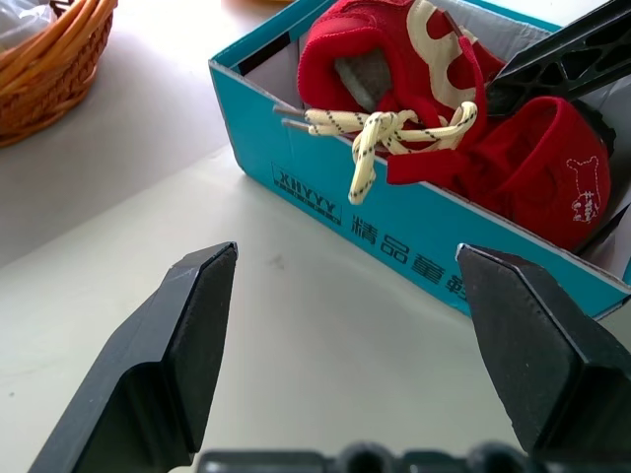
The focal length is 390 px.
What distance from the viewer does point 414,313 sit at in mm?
220

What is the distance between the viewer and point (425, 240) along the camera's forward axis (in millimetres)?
192

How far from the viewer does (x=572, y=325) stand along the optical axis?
0.064m

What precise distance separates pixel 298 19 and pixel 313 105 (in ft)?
0.261

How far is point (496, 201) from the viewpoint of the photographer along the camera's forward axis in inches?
6.99

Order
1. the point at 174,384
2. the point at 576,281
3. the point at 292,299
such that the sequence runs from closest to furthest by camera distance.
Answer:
1. the point at 174,384
2. the point at 576,281
3. the point at 292,299

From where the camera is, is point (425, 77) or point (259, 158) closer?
point (425, 77)

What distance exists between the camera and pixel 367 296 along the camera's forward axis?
8.91 inches

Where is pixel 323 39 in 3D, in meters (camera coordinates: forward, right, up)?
(0.168, 0.004, 0.086)

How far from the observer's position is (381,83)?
176 mm

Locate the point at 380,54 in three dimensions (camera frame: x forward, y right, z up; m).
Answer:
(0.169, 0.029, 0.080)

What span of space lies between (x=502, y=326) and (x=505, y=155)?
11.9 centimetres

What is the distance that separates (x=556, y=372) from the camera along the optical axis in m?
0.064

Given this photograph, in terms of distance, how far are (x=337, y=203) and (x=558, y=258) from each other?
0.370 ft

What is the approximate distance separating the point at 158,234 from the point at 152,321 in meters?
0.204

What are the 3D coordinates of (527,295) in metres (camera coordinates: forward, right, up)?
(0.071, 0.040, -0.011)

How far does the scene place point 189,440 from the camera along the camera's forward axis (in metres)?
0.069

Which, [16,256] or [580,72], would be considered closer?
[580,72]

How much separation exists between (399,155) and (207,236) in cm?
14.4

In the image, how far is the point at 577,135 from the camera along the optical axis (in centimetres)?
16.6

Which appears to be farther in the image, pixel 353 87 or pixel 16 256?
pixel 16 256

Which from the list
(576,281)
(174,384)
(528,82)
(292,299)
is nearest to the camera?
(174,384)

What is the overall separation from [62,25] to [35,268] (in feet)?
0.541
